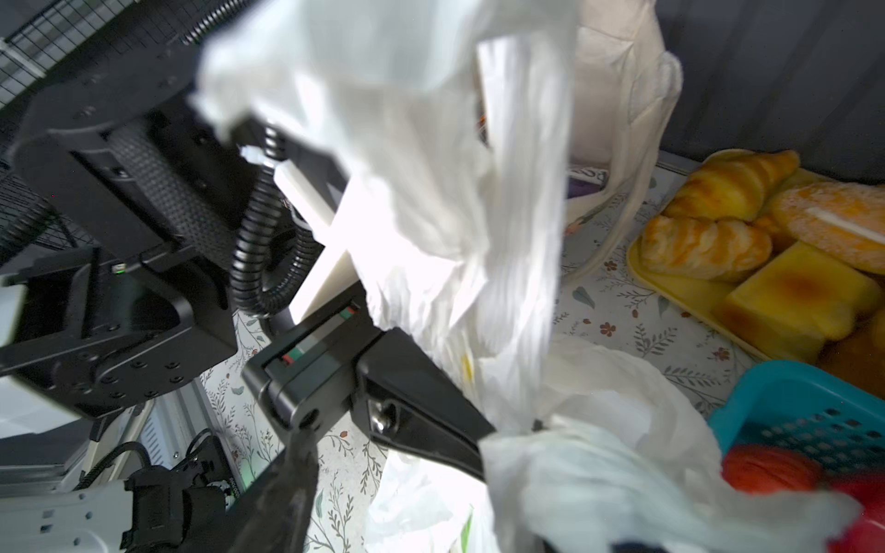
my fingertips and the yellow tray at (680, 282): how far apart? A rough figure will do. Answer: The yellow tray at (680, 282) is 41 centimeters away.
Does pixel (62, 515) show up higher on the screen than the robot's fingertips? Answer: No.
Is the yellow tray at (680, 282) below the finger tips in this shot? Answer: No.
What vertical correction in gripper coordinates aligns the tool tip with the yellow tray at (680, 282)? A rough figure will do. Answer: Go 9 centimeters down.
